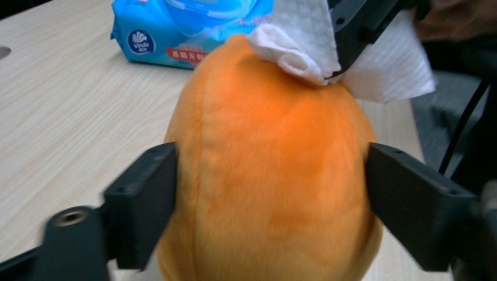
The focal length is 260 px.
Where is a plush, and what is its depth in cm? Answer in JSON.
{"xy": [273, 221], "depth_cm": 7.4}
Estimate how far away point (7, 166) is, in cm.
20.6
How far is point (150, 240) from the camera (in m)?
0.069
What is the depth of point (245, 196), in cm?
7.5
